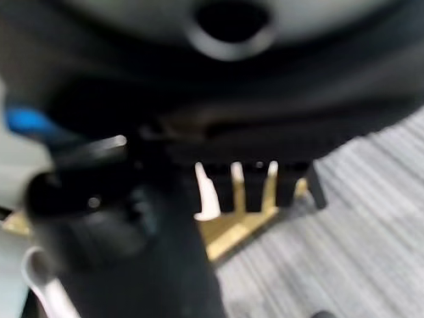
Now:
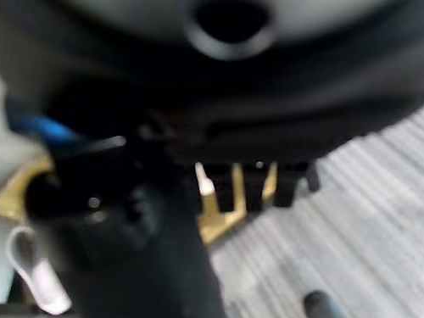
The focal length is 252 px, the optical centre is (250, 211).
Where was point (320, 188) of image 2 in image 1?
[327, 205]
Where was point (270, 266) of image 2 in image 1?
[277, 284]
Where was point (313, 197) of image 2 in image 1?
[320, 214]
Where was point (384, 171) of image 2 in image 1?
[393, 190]
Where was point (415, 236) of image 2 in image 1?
out of view
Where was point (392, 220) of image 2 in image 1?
[400, 240]
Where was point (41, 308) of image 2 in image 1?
out of view
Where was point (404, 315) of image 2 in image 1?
out of view
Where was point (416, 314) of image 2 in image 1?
out of view
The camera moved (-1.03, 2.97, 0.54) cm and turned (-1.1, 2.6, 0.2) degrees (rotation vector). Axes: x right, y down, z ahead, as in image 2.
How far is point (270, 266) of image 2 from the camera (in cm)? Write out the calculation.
Same point in image 1: (277, 284)
Lens distortion: small
With the camera's turn undone = (277, 284) rotated by (1.1, -2.6, -0.2) degrees = (266, 278)
Disparity in y = 278 - 266 = 12 px
Pixels from centre = 278 - 211 = 67 px
Depth = (focal length * move down - pixels from centre * move ahead) / disparity = (252 * 2.97 - 67 * 0.54) / 12 = (748.44 - 36.18) / 12 = 712.26 / 12 = 59.4 cm
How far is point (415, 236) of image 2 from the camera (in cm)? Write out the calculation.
Same point in image 1: out of view, so can't triangulate
Depth by eye: about 50.6 cm
